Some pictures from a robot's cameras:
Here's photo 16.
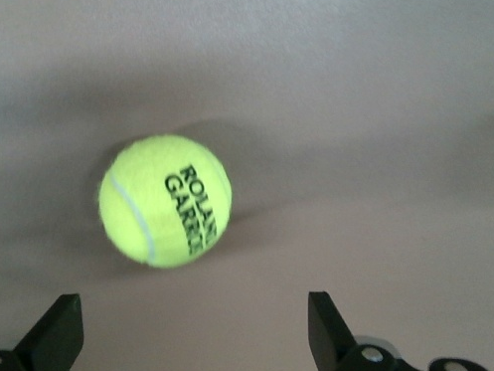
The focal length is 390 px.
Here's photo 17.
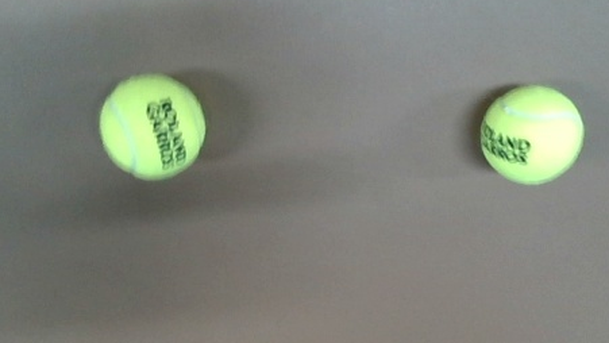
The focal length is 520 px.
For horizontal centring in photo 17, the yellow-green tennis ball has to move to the right.
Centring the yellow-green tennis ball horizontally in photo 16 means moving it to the right.
